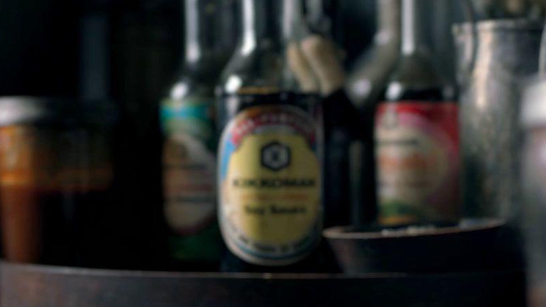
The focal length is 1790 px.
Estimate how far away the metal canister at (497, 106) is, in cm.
101.7
